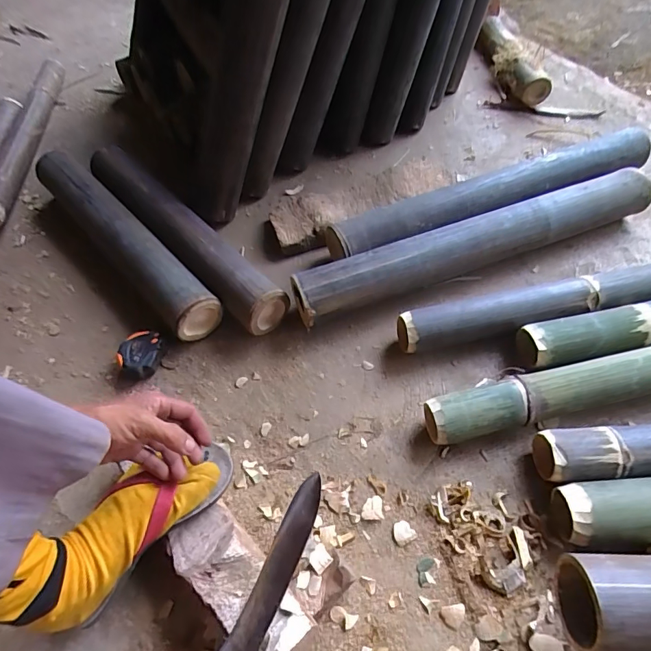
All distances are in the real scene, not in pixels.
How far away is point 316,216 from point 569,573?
0.579 m

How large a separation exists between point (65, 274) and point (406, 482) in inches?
25.63

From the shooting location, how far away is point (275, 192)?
83.7cm

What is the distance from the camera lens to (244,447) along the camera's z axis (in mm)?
580

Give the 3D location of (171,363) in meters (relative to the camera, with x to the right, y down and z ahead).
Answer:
(-0.229, 0.057, 0.654)

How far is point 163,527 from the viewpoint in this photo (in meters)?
0.438

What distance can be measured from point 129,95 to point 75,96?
0.588 feet

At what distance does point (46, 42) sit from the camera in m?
1.475

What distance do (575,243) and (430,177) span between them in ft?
0.845

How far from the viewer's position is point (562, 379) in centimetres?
53.5

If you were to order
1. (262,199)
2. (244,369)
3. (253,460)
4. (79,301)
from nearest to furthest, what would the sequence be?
1. (253,460)
2. (244,369)
3. (79,301)
4. (262,199)

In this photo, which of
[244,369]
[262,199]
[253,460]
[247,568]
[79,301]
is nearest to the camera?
[247,568]

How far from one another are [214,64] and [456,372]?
650mm

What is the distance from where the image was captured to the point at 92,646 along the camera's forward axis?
463 mm

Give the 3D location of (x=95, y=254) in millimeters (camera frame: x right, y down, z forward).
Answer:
(-390, -120, 745)

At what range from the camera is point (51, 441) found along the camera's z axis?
1.026 feet

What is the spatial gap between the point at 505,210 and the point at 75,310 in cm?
69.3

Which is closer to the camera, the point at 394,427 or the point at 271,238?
the point at 394,427

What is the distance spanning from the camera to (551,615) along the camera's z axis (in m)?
0.459

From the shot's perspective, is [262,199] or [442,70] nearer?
[442,70]

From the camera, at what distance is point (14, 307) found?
723 mm

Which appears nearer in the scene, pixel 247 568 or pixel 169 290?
pixel 247 568

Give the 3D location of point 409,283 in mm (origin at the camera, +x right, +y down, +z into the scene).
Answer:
(122, -61, 641)
